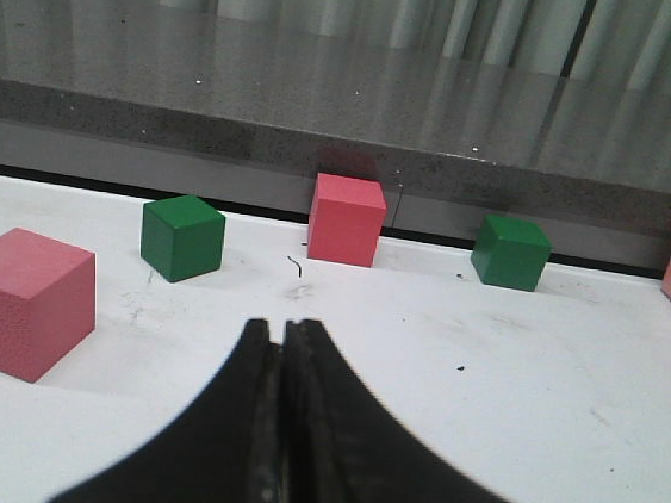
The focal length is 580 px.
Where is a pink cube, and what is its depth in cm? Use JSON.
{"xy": [20, 293], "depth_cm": 31.7}
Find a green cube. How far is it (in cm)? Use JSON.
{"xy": [182, 230], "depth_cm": 43.7}
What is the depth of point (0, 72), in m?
0.551
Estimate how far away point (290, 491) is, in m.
0.096
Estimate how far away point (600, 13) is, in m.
1.085
